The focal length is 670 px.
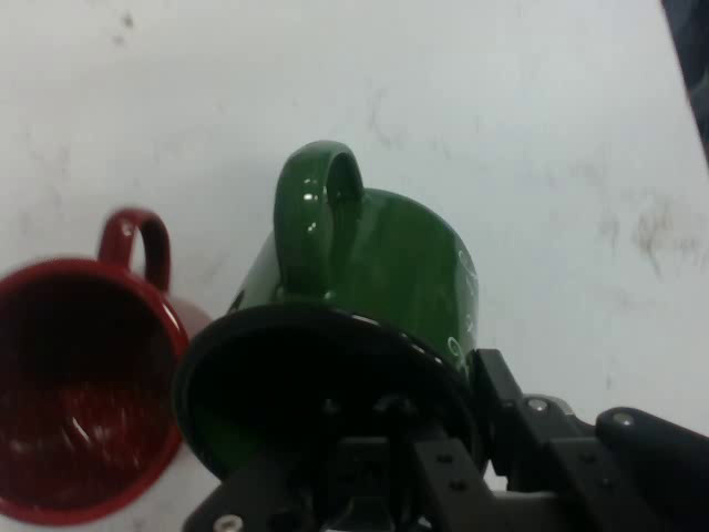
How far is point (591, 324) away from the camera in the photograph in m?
0.33

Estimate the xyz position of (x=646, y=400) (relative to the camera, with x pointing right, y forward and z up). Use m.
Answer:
(0.141, 0.327, -0.066)

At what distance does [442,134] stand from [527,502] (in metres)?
0.27

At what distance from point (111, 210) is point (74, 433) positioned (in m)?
0.11

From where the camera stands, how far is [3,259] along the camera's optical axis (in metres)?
0.35

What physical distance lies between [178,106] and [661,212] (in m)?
0.26

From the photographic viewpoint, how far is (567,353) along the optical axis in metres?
0.33

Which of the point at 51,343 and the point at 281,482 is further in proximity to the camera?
the point at 51,343

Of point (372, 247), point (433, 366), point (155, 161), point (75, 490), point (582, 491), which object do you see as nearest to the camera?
point (582, 491)

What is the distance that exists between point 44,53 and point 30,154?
57mm

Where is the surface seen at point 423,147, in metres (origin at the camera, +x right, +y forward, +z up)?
(0.036, 0.350, 0.061)

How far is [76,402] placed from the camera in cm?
33.7

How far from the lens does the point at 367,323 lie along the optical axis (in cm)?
13.8

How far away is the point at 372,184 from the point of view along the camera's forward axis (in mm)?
349

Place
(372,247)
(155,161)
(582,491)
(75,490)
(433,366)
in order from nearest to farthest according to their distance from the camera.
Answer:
(582,491) → (433,366) → (372,247) → (75,490) → (155,161)

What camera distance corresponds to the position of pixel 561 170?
0.35 meters

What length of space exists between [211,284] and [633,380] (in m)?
0.21

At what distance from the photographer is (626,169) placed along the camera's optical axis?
344 mm

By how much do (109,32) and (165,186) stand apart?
0.09m

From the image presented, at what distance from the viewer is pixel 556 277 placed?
338 mm

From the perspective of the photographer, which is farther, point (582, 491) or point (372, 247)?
point (372, 247)

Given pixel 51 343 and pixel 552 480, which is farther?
pixel 51 343

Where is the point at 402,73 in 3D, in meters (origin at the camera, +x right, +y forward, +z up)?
(0.025, 0.357, 0.102)
